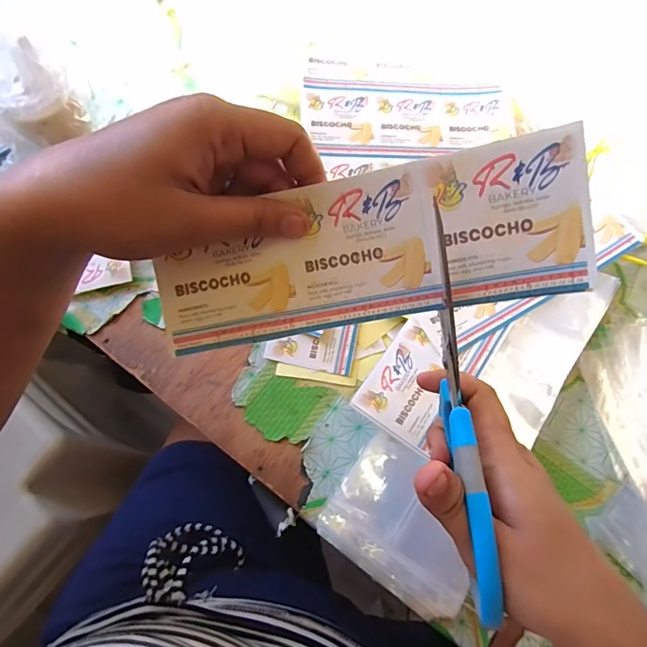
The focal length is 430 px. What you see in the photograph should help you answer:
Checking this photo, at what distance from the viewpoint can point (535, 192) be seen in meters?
0.19

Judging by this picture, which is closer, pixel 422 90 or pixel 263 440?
pixel 263 440

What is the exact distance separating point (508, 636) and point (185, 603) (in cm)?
23.8

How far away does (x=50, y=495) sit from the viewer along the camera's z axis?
44.1 cm

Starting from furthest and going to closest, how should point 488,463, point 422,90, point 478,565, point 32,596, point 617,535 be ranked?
point 32,596 > point 422,90 > point 617,535 > point 488,463 > point 478,565

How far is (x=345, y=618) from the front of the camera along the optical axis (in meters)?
0.40

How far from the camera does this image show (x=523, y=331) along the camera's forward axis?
361 millimetres

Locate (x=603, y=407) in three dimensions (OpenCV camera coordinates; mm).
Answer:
(241, 72, 371)

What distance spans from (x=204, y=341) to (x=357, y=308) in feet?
0.27

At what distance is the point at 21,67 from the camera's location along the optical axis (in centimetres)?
31.9

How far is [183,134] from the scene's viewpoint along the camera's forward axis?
17.3 centimetres

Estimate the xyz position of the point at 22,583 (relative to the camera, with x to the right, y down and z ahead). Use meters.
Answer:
(-0.305, 0.263, 0.439)

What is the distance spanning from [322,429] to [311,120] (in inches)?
11.26

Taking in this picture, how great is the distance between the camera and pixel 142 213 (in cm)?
18.0

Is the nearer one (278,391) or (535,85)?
(278,391)

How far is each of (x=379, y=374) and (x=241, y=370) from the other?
0.12 metres

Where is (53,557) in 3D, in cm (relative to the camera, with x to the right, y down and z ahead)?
(-28.9, 25.1, 46.4)

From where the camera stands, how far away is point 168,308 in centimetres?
22.5

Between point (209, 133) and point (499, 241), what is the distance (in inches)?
5.39

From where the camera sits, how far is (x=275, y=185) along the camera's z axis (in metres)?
0.22

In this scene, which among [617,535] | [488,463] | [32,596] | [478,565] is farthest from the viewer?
[32,596]

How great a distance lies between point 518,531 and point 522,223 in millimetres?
138

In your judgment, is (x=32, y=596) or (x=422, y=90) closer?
(x=422, y=90)
